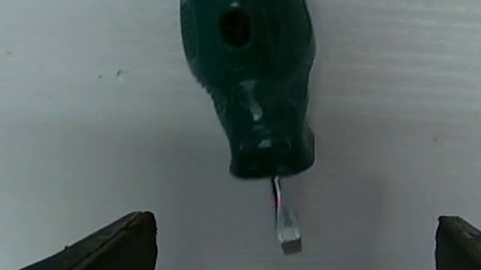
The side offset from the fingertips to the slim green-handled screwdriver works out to 11 millimeters left.
